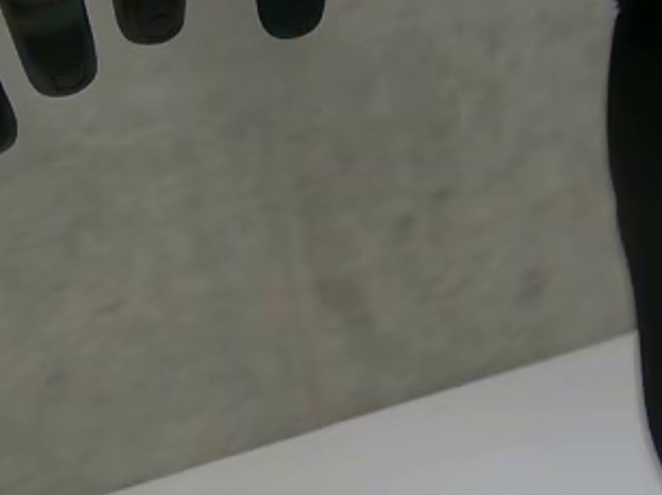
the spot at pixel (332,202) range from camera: 0.71m
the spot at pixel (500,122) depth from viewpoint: 0.76m
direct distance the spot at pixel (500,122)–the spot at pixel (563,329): 0.20m
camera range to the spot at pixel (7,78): 0.63m
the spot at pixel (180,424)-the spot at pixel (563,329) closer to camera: the spot at pixel (180,424)
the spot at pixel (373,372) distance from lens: 0.72m
